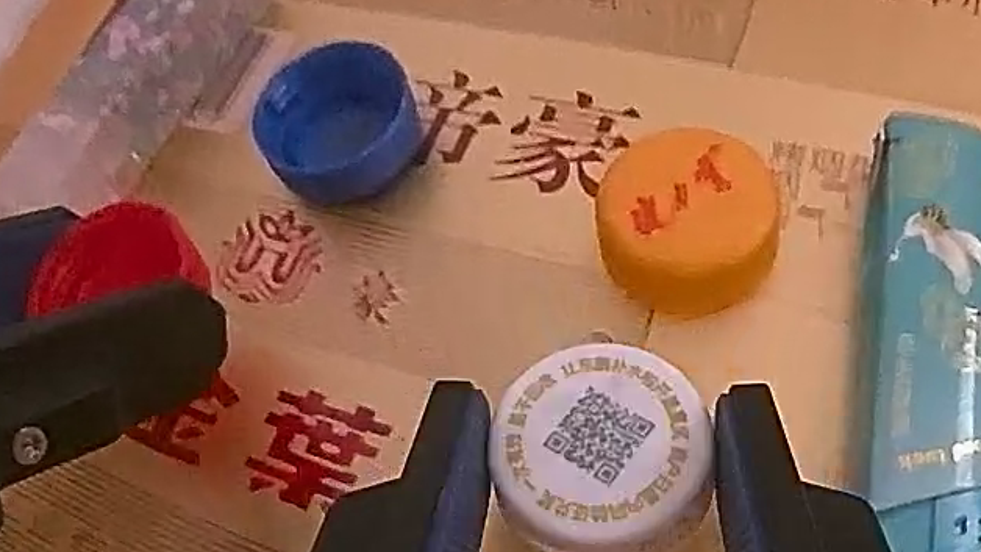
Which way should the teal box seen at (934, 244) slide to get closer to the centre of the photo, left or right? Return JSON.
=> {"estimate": "left"}
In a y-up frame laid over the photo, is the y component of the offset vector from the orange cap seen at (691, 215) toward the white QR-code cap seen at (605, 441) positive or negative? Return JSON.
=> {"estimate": "negative"}
